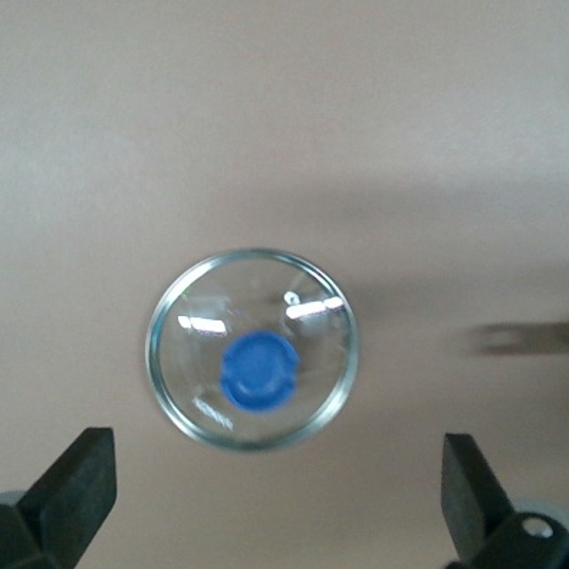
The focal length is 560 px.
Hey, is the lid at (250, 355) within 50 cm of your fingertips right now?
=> Yes
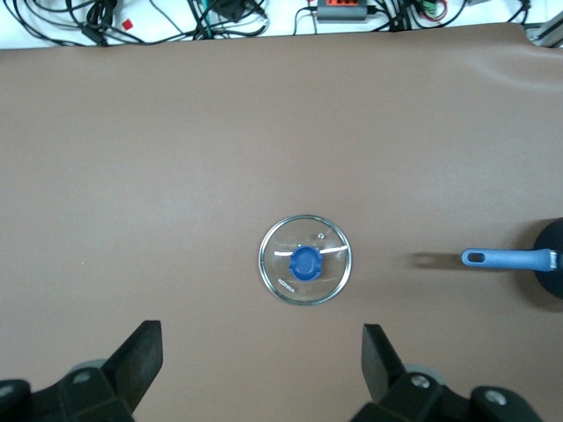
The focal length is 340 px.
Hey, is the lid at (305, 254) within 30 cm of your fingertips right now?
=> No
